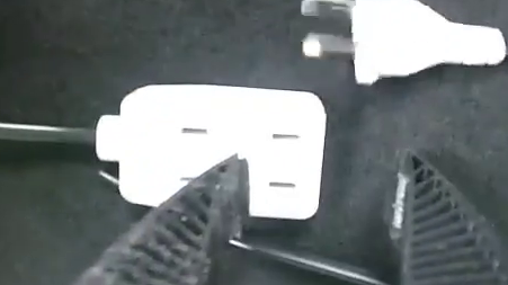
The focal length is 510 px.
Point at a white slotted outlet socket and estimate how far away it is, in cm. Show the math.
Position in the image: (210, 118)
Opposite edges: (97, 140), (322, 157)
Apparent size = sqrt((322 - 97)^2 + (157 - 140)^2) = 226 px
Physical size: about 6.1 cm
Distance = focal length * physical size / apparent size = 510 * 6.1 / 226 = 13.8 cm
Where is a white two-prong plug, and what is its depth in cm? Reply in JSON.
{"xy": [415, 39], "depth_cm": 13.0}
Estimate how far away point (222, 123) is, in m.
0.14
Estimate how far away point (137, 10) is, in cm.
13.9
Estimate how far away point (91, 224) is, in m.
0.14
